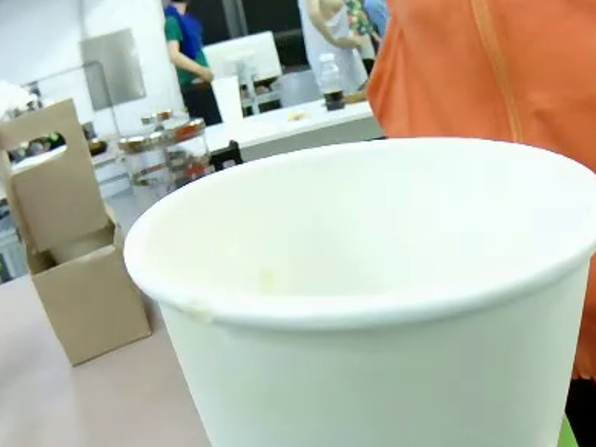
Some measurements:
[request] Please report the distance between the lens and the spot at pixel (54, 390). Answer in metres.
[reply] 0.43 m
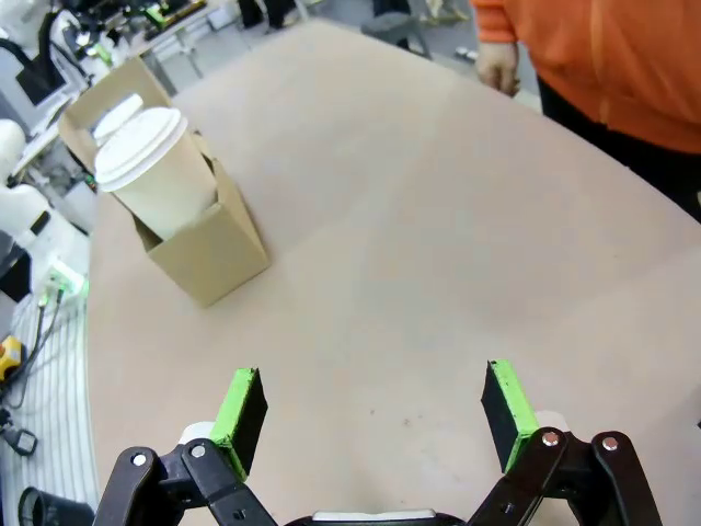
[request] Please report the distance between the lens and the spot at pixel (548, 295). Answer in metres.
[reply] 0.27 m
